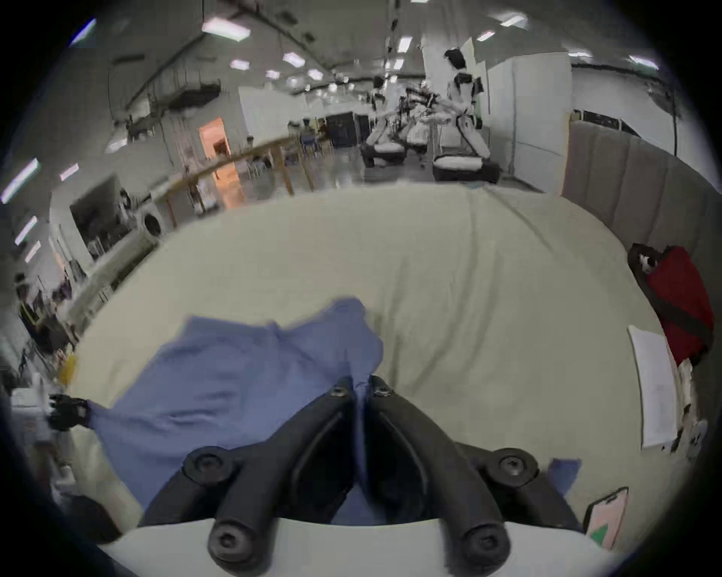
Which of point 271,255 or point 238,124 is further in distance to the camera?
point 238,124

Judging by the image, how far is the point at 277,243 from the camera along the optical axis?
1.586ft

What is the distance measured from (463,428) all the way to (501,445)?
4.4 cm

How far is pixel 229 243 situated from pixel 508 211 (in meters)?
0.807

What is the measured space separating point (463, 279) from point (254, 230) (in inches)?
23.26

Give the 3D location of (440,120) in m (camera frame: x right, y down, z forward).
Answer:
(1.239, -2.652, 2.512)

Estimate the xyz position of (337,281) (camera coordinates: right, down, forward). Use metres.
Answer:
(-0.037, -0.012, 0.339)

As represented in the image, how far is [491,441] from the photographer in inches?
5.47

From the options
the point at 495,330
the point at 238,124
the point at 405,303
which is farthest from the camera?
the point at 238,124

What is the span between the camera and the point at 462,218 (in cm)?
45.6

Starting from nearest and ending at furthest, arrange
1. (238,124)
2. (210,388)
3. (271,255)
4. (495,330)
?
(210,388) → (495,330) → (271,255) → (238,124)

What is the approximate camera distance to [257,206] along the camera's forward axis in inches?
32.31

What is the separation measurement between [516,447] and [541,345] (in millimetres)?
130

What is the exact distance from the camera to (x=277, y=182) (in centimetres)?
391.9

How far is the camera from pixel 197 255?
55.3 centimetres

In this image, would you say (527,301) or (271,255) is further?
(271,255)

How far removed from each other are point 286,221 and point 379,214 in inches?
10.99

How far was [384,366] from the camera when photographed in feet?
0.713

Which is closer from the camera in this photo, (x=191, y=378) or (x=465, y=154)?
(x=191, y=378)

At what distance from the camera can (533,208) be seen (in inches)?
18.93

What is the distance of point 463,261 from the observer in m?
0.335

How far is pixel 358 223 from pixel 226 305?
34.0 centimetres

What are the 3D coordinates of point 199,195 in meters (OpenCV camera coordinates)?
(-2.140, -1.232, 2.119)
